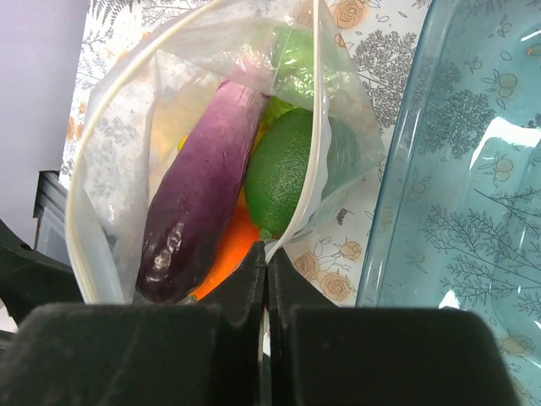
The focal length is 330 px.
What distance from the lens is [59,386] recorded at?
2.9 cm

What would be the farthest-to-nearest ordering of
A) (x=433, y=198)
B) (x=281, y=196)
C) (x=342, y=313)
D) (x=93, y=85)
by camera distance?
(x=93, y=85) > (x=433, y=198) > (x=281, y=196) > (x=342, y=313)

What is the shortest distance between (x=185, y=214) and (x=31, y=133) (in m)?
0.543

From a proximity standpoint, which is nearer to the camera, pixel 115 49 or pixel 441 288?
pixel 441 288

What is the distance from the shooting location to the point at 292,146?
0.173 m

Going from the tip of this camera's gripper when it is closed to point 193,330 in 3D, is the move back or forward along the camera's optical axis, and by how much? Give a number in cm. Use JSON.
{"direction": "back", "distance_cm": 11.7}

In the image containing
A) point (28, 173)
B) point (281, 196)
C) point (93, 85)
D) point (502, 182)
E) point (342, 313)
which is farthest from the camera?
point (28, 173)

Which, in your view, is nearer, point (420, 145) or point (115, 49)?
point (420, 145)

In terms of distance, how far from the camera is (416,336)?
3.2 centimetres

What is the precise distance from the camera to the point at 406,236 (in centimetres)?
28.0

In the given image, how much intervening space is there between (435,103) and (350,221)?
0.391 feet

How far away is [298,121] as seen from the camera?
17.9cm

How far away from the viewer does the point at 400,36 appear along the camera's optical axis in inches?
10.66

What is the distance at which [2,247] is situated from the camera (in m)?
0.216

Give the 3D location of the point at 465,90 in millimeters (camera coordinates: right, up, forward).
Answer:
(148, 88, 249)

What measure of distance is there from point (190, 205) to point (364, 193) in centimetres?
18.2

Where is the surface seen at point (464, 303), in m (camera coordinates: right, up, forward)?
(0.153, -0.076, 0.260)

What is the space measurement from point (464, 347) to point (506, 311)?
274 mm

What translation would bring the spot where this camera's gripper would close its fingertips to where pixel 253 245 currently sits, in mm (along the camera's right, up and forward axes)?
(-6, 3, -13)

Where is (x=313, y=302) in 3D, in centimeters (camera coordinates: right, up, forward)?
(1.0, -2.3, 8.1)

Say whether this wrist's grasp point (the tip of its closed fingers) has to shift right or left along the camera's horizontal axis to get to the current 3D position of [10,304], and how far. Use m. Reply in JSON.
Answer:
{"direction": "left", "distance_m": 0.170}

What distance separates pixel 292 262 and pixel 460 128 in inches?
7.52

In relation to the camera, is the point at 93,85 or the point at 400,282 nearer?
the point at 400,282

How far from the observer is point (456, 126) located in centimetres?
25.4

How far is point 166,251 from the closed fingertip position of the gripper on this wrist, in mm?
48

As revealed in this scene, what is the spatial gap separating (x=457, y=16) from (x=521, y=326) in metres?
0.236

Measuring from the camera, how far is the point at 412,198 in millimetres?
275
